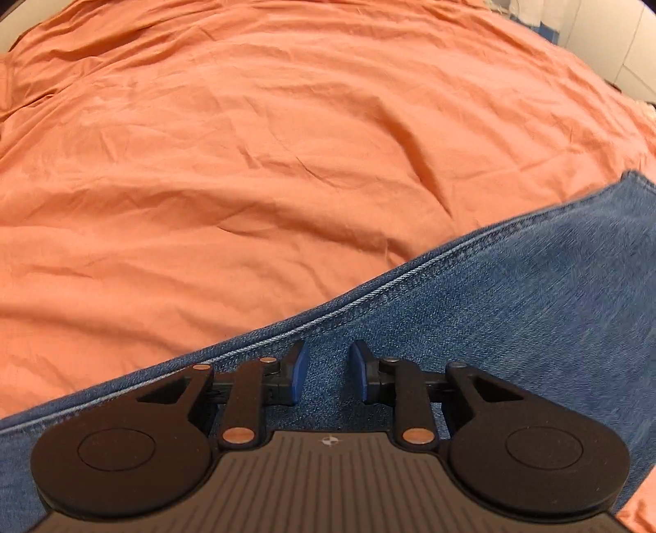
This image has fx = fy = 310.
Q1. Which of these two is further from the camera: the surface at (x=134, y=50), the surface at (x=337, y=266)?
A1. The surface at (x=134, y=50) is further away.

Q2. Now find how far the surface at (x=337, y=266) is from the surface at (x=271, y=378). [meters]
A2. About 0.083 m.

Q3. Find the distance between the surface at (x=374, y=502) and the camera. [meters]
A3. 0.042 m or so.

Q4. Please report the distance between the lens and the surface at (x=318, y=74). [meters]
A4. It's roughly 0.258 m from the lens.

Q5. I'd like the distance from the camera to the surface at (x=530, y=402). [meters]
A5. That's 0.063 m.

